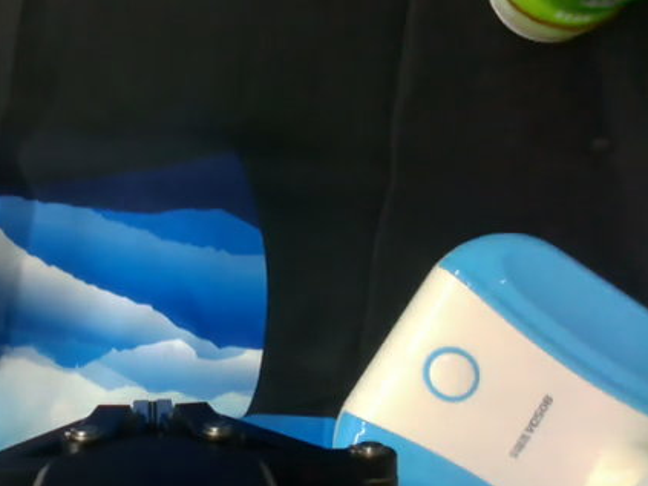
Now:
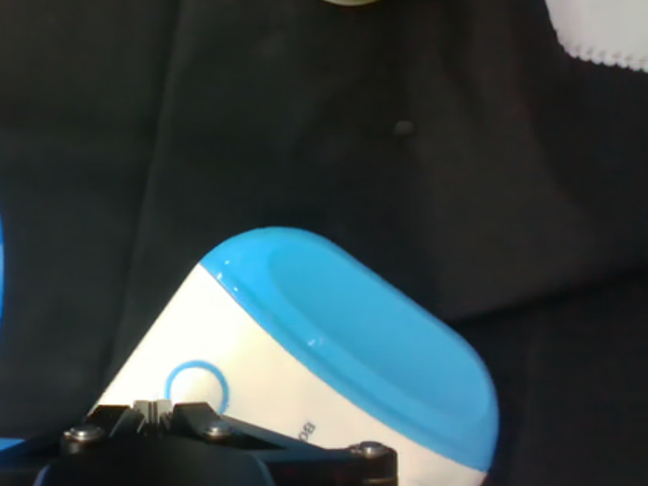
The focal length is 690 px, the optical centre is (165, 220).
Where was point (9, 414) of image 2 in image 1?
[286, 395]
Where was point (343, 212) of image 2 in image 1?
[555, 219]
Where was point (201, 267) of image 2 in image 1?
[441, 269]
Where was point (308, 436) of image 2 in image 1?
[546, 407]
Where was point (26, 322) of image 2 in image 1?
[289, 319]
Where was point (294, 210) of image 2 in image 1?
[512, 219]
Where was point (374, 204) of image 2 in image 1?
[581, 212]
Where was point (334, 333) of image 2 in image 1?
[564, 322]
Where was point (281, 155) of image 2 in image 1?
[497, 173]
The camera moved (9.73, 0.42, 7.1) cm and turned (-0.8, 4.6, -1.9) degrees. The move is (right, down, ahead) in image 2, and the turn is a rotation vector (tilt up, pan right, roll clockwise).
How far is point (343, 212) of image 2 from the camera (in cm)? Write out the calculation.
Same point in image 1: (555, 219)
Lens distortion: small
With the camera's turn undone = (555, 219) rotated by (0.8, -4.6, 1.9) degrees = (485, 221)
Parallax in x = 485 - 343 = 142 px
Pixels from centre = 485 - 165 = 320 px
Depth = (focal length * move right - pixels from centre * move ahead) / parallax = (690 * 9.73 - 320 * 7.1) / 142 = (6713.7 - 2272) / 142 = 4441.7 / 142 = 31.3 cm
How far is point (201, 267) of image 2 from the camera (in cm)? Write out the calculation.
Same point in image 1: (441, 269)
Lens distortion: small
With the camera's turn undone = (441, 269) rotated by (0.8, -4.6, 1.9) degrees = (377, 266)
Parallax in x = 377 - 201 = 176 px
Pixels from centre = 377 - 165 = 212 px
Depth = (focal length * move right - pixels from centre * move ahead) / parallax = (690 * 9.73 - 212 * 7.1) / 176 = (6713.7 - 1505.2) / 176 = 5208.5 / 176 = 29.6 cm
